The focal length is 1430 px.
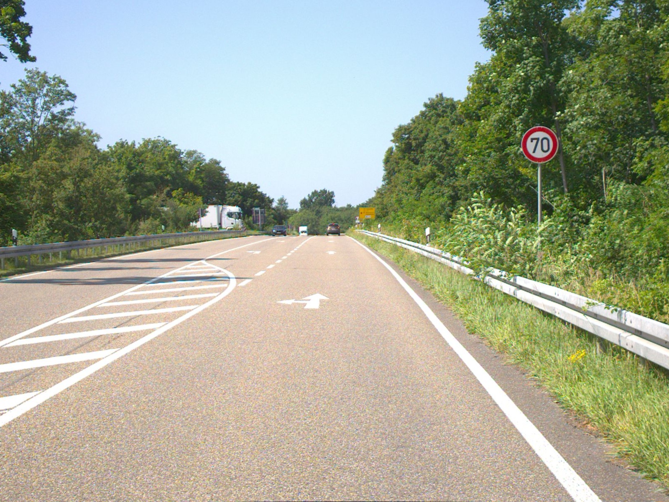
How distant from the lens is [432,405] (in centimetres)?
1181

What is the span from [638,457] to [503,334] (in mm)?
8714

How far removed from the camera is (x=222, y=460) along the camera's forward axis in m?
9.05

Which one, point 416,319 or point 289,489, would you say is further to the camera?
point 416,319

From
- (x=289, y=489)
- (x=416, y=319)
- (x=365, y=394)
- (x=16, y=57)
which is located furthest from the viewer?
(x=16, y=57)

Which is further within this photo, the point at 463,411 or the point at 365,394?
the point at 365,394

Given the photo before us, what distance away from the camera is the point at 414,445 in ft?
31.8

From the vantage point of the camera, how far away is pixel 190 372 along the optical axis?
14321mm

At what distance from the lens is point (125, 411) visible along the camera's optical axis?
1148 centimetres

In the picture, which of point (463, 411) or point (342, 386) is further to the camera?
point (342, 386)

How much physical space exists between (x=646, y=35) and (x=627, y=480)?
35.0m

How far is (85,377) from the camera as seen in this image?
13840mm

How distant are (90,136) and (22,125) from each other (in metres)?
6.42

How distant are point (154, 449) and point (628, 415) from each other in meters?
3.21

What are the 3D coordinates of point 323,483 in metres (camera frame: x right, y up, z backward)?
(-0.07, -1.34, -8.36)

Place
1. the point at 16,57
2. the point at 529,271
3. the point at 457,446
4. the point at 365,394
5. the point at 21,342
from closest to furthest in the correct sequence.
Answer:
the point at 457,446 → the point at 365,394 → the point at 21,342 → the point at 529,271 → the point at 16,57

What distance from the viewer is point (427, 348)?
1709 centimetres

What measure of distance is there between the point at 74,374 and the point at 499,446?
19.0 feet

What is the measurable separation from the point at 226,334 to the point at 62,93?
2357 inches

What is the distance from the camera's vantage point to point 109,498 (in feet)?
25.8

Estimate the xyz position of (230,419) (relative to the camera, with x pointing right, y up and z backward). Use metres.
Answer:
(-0.79, -1.28, -10.94)

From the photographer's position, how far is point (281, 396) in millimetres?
12389

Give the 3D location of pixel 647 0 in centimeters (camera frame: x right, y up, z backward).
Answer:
(1087, 864, -4975)
